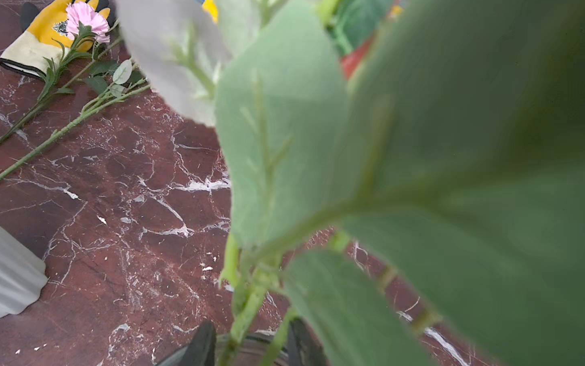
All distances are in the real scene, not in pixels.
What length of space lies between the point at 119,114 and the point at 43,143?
108 millimetres

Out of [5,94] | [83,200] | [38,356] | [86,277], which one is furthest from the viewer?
[5,94]

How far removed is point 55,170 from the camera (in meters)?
0.316

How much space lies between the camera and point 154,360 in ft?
0.861

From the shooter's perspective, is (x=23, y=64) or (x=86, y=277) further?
(x=23, y=64)

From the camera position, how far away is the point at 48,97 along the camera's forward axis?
0.361 m

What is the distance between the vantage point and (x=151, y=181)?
35.6cm

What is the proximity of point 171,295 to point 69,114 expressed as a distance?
0.986 ft

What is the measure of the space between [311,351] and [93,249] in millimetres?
320

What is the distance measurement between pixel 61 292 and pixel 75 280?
0.015m

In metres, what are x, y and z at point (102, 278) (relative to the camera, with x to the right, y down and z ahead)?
(-0.215, 0.101, 0.280)

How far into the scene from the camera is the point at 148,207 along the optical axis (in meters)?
0.338

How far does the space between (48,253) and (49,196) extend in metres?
0.070

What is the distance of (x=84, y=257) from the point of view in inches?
11.10

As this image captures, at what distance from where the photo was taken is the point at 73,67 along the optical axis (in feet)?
1.327

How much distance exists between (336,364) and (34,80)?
54.8 cm

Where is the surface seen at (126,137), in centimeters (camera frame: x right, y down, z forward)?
(-25.1, -6.5, 37.7)

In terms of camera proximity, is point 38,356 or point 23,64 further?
point 23,64

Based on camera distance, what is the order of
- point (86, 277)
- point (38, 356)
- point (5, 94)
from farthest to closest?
point (5, 94) → point (86, 277) → point (38, 356)

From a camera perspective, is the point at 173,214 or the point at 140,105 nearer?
the point at 173,214

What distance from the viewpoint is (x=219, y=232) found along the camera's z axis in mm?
355

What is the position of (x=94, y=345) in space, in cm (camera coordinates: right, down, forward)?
(-20.0, 15.3, 24.9)

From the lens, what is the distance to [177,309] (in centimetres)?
29.3
